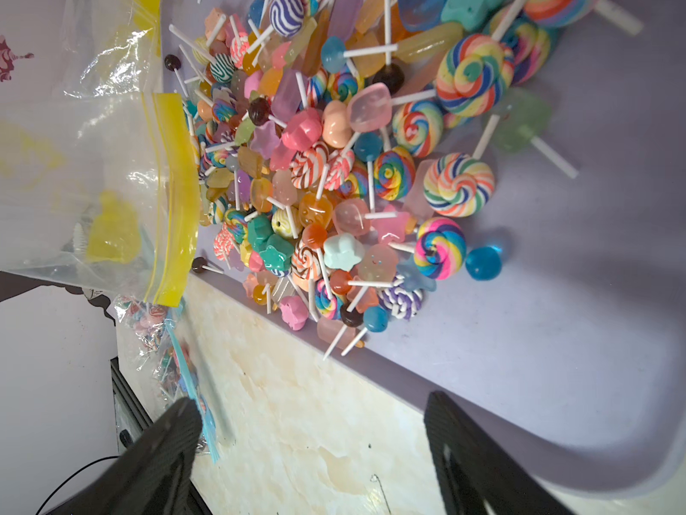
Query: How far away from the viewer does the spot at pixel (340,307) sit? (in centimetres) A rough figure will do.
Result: about 19 centimetres
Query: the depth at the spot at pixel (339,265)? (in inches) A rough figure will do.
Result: about 7 inches
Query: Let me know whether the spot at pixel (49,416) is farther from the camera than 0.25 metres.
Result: yes
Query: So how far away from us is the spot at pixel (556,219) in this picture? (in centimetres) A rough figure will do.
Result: about 13 centimetres
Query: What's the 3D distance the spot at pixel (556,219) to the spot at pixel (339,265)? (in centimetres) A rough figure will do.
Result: about 10 centimetres
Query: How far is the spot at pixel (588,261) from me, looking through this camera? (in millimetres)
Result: about 122 millimetres
